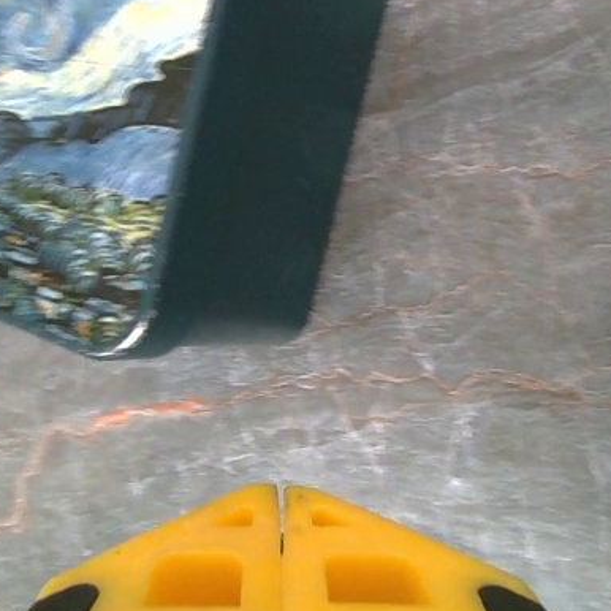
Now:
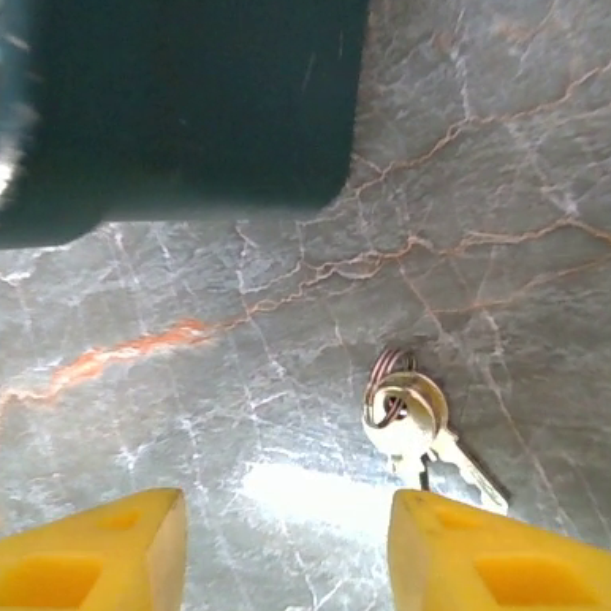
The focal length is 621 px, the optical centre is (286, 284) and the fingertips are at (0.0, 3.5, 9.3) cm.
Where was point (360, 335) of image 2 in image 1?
[301, 424]
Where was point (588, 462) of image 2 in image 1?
[423, 522]
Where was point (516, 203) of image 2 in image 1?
[400, 359]
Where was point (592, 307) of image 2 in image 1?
[434, 428]
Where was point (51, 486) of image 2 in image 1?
[75, 500]
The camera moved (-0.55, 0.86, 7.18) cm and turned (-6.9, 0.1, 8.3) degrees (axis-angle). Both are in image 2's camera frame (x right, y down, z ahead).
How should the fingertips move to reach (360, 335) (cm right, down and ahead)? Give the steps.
Same point in image 1: (301, 424)
Lens distortion: small
With the camera's turn undone = (301, 424) rotated by (6.9, -0.1, -8.3) degrees = (314, 344)
Parallax in x = 314 − 360 = -46 px
Pixels from centre = 314 − 286 = 28 px
Depth = (focal length × move right − pixels from centre × move ahead) / parallax = (621 × (-0.55) − 28 × 7.18) / (-46) = (-341.55 − 201.04) / (-46) = -542.59 / (-46) = 11.8 cm
Right of the camera = (x − centre x) × depth / focal length = (360 − 286) × 11.8 / 621 = 1.4 cm
Down from the camera = (y − centre y) × depth / focal length = (335 − 284) × 11.8 / 621 = 1.0 cm
From the fingertips = (right, down, depth) − fingertips = (1.4, 1.0, 11.8) − (0.0, 3.5, 9.3) = (1.4, -2.5, 2.5) cm
Between the fingers? no
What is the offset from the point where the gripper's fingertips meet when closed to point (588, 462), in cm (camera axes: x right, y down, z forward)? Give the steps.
Same point in image 1: (423, 522)
Lens distortion: small
With the camera's turn undone = (423, 522) rotated by (6.9, -0.1, -8.3) degrees = (443, 419)
Parallax in x = 443 − 588 = -145 px
Pixels from centre = 443 − 286 = 157 px
Depth = (focal length × move right − pixels from centre × move ahead) / parallax = (621 × (-0.55) − 157 × 7.18) / (-145) = (-341.55 − 1127.26) / (-145) = -1468.81 / (-145) = 10.1 cm
Right of the camera = (x − centre x) × depth / focal length = (588 − 286) × 10.1 / 621 = 4.9 cm
Down from the camera = (y − centre y) × depth / focal length = (462 − 284) × 10.1 / 621 = 2.9 cm
From the fingertips = (right, down, depth) − fingertips = (4.9, 2.9, 10.1) − (0.0, 3.5, 9.3) = (4.9, -0.6, 0.8) cm
Between the fingers? maybe
